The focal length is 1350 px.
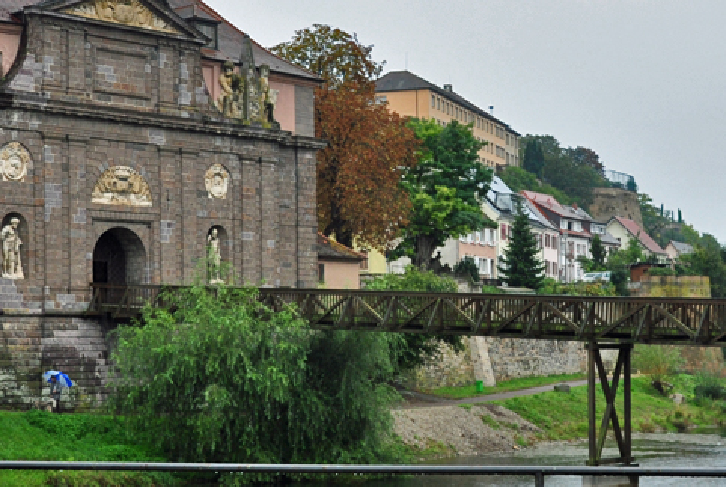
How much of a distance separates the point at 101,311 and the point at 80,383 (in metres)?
2.16

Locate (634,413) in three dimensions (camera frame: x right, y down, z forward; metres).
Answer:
(11.02, 6.89, 55.04)

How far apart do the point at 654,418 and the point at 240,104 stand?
22.5m

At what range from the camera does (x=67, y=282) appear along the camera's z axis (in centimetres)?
3905

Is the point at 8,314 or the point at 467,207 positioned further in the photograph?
the point at 467,207

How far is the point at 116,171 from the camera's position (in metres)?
40.6

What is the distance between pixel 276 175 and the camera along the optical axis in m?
45.9

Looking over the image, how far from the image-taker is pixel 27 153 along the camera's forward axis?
126 ft

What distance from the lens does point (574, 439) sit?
166ft

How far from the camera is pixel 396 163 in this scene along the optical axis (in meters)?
59.0

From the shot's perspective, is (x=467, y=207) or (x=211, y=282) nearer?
(x=211, y=282)

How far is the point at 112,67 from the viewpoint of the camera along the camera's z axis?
4053 centimetres

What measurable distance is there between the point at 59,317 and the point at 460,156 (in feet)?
114

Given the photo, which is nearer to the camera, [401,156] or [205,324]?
[205,324]

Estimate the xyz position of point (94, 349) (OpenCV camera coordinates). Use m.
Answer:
(-7.86, 3.07, 39.49)

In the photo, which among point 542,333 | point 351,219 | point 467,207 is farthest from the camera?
point 467,207

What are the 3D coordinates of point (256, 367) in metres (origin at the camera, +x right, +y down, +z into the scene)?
(-2.66, 3.08, 33.86)

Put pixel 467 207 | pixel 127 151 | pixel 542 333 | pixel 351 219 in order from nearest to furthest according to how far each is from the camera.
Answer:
pixel 542 333 → pixel 127 151 → pixel 351 219 → pixel 467 207

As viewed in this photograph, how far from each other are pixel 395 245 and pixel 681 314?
132 feet

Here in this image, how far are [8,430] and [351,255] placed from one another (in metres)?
20.1

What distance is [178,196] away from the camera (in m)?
42.3

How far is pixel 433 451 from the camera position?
43374mm

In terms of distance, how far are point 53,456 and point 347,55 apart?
28215 millimetres
